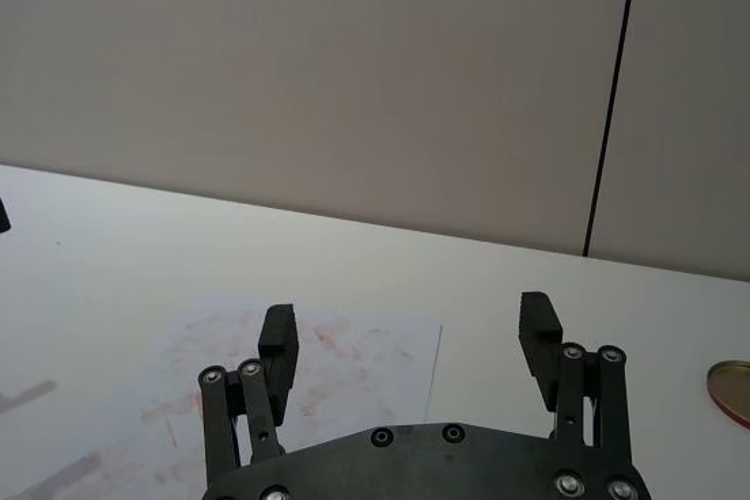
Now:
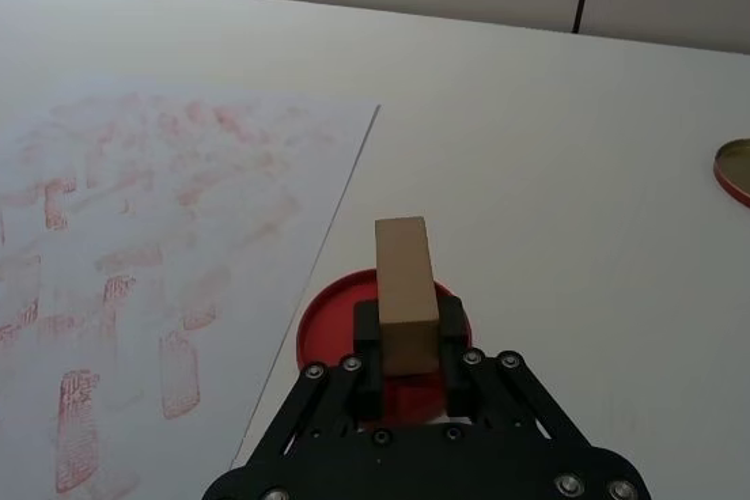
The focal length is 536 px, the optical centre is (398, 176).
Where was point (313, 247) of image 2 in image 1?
hidden
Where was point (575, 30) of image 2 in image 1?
[585, 253]
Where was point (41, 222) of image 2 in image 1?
[200, 429]
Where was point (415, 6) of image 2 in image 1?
[454, 229]
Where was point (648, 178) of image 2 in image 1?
[657, 394]
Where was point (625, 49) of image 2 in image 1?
[626, 272]
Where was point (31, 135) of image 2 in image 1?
[175, 348]
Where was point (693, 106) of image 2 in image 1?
[685, 327]
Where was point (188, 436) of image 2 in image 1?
out of view
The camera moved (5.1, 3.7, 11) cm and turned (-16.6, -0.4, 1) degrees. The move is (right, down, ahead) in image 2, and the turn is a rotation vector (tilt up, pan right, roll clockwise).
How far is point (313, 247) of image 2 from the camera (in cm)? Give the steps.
Same point in image 1: hidden, so can't triangulate
Depth: about 24.3 cm
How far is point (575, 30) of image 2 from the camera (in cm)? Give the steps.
Same point in image 1: (585, 253)
Lens distortion: small
Corrected for the turn = (585, 253) rotated by (16.6, 0.4, -1) degrees = (589, 93)
Parallax in y = 93 - 30 = 63 px
Pixels from centre = 93 - 176 = -83 px
Depth = (focal length * move down - pixels from centre * move ahead) / parallax = (536 * 3.7 - (-83) * 11) / 63 = (1983.2 - (-913)) / 63 = 2896.2 / 63 = 46.0 cm
